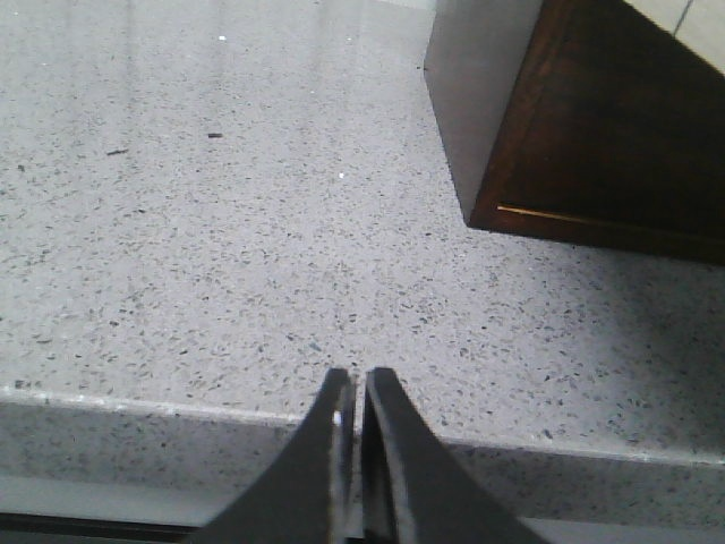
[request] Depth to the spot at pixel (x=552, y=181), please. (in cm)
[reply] 26.1 centimetres
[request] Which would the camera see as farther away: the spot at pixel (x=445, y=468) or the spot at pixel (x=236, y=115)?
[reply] the spot at pixel (x=236, y=115)
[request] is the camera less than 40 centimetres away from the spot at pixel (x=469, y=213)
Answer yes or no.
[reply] yes
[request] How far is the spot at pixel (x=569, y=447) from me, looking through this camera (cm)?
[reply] 17.6 centimetres
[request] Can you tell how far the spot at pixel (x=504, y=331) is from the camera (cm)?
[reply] 21.6 centimetres
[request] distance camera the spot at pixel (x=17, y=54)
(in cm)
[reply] 36.0 centimetres
